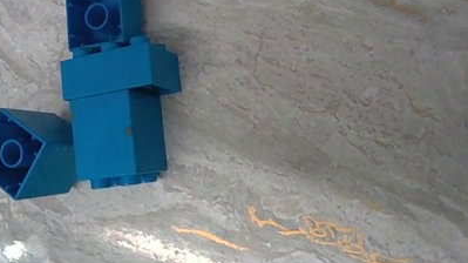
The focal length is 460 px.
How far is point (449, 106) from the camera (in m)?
0.194
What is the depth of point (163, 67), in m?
0.214
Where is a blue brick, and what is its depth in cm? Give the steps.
Location: (27, 155)
Endpoints: (24, 110), (24, 199)
Apparent span = 199 - 110 = 89 px
Real span ~ 4.2 cm
Distance from the camera = focal length * real span / apparent span = 460 * 4.2 / 89 = 21.7 cm
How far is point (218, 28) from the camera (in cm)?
22.7
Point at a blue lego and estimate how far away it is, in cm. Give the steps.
Location: (144, 65)
Endpoints: (61, 71), (179, 63)
Apparent span = sqrt((179 - 61)**2 + (71 - 63)**2) = 118 px
Real span ~ 5.6 cm
Distance from the camera = focal length * real span / apparent span = 460 * 5.6 / 118 = 21.8 cm
